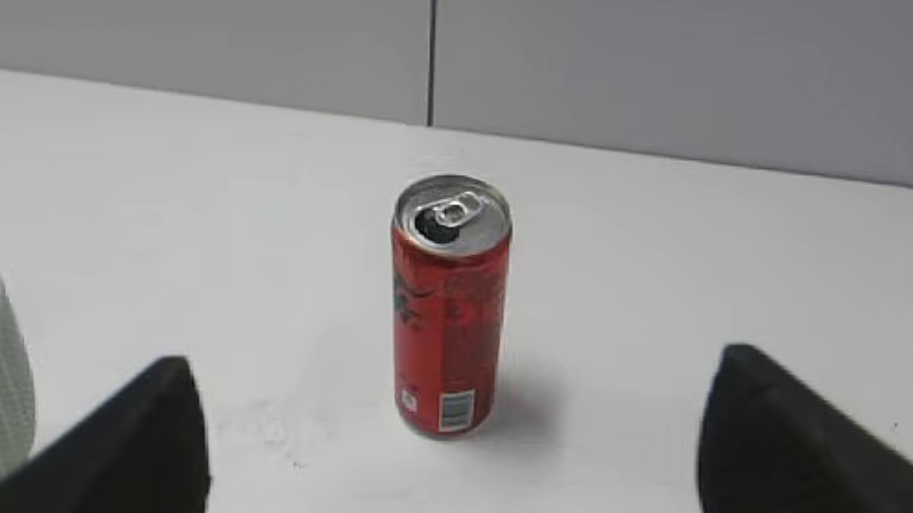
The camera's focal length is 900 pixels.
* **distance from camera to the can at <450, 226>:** 15.6 in
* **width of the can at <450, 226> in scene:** 1.9 in
